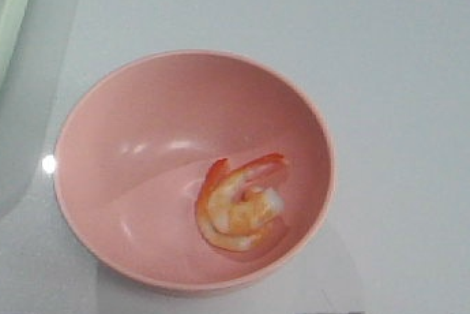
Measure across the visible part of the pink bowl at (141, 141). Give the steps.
True span ≈ 13.1 cm
Edge pixels: (56, 172), (333, 172)
Apparent span = 333 - 56 = 277 px
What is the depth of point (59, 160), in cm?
32.2
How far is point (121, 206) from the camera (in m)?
0.36
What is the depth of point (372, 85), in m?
0.41
